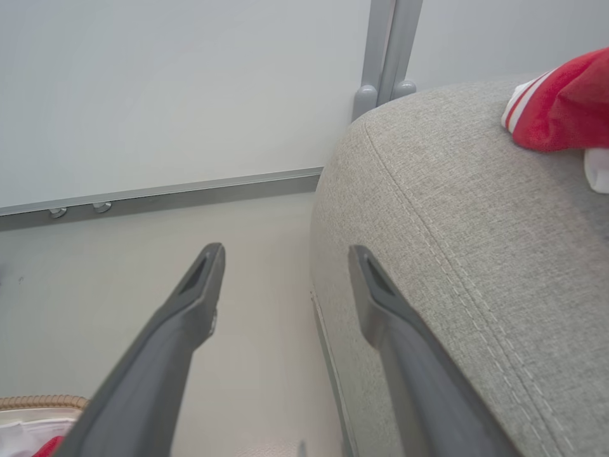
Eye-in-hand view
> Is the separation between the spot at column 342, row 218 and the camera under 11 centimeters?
No
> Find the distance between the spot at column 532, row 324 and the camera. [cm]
Depth: 14.5 centimeters.
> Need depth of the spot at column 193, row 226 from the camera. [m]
Depth: 0.639 meters.
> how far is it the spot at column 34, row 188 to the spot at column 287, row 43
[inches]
21.4 inches or so.
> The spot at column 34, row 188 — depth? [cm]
Estimated at 54.7 centimeters.
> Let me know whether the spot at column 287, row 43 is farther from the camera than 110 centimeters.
No
